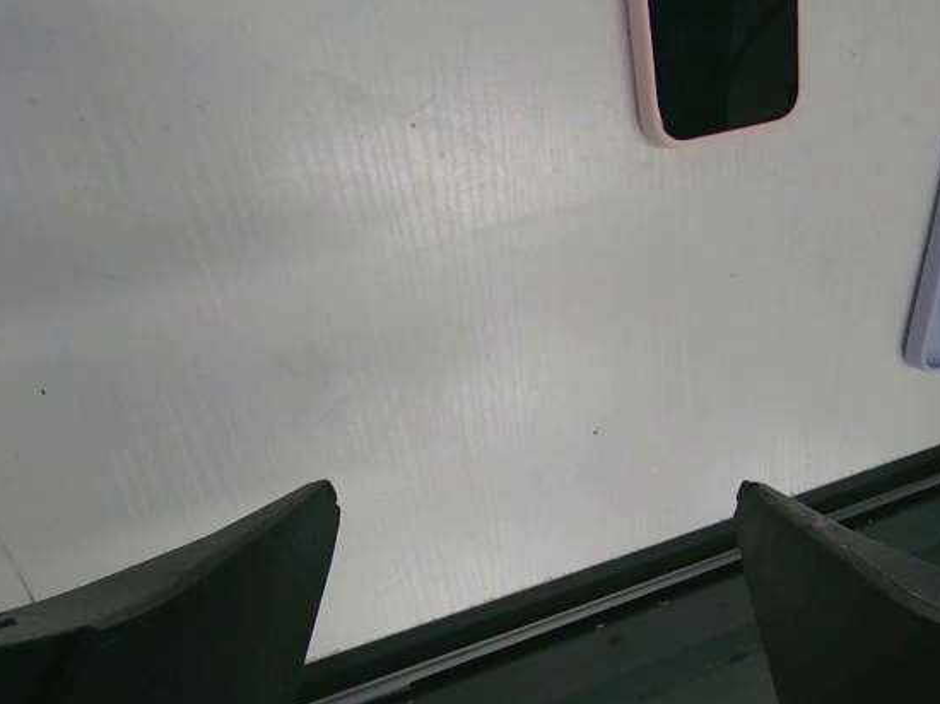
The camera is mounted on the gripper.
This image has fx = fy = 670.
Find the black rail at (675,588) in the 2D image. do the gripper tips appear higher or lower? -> Higher
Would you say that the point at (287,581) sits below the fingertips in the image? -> Yes
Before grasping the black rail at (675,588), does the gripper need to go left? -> No
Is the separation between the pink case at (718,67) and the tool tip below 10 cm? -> No
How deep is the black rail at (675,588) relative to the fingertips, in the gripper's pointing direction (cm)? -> 8.0
